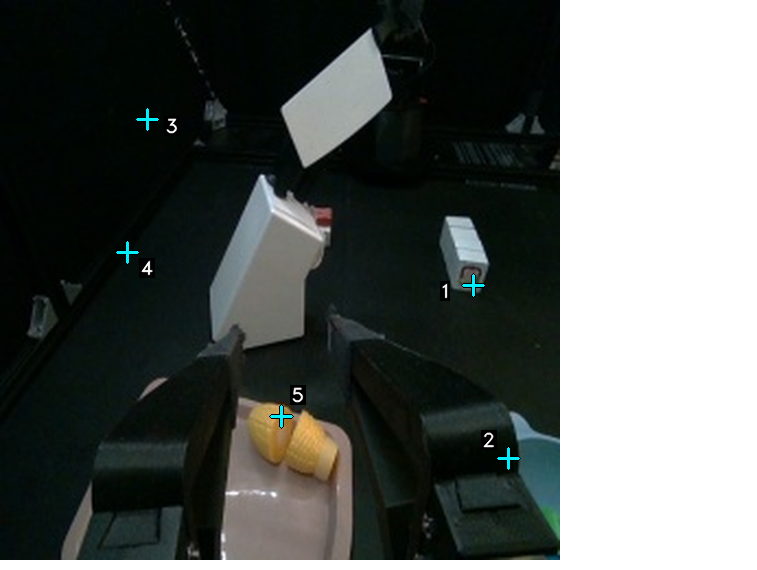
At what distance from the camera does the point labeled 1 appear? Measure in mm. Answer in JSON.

{"value_mm": 520}

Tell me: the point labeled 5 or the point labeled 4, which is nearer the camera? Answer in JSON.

{"value": "point labeled 5"}

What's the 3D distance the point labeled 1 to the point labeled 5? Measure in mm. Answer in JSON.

{"value_mm": 358}

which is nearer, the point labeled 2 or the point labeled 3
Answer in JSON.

{"value": "point labeled 2"}

